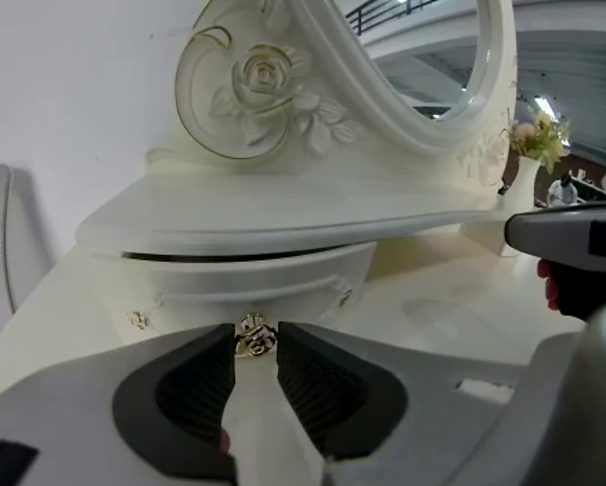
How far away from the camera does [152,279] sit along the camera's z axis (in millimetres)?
86

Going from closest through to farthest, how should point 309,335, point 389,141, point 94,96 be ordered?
point 309,335 → point 94,96 → point 389,141

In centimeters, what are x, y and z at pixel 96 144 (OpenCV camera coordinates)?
(-22.4, -10.5, 14.3)

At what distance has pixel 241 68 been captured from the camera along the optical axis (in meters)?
0.143

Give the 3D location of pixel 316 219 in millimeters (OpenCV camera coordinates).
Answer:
(8, -13, 119)

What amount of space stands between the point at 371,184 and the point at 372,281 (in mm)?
113

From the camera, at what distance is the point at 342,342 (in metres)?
0.082

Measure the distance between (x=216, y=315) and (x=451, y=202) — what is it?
0.873 ft

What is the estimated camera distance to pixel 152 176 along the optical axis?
16.6 centimetres

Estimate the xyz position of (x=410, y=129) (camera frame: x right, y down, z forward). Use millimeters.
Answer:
(145, -141, 243)

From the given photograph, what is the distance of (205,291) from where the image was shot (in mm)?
95

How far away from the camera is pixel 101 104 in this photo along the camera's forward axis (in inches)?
4.95

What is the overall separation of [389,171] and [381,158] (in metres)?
0.025

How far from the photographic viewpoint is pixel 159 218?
0.092 meters

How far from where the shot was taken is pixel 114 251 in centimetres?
8.3

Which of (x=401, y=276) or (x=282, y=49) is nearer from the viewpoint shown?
(x=282, y=49)

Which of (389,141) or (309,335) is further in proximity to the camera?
(389,141)

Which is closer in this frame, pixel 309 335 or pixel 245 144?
pixel 309 335

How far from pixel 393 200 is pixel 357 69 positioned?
0.467ft

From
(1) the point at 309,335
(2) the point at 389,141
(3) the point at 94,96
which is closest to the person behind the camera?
(1) the point at 309,335

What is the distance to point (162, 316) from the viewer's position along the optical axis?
9.4 cm

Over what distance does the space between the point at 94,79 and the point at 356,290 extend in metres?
0.325

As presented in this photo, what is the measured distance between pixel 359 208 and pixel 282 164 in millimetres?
110
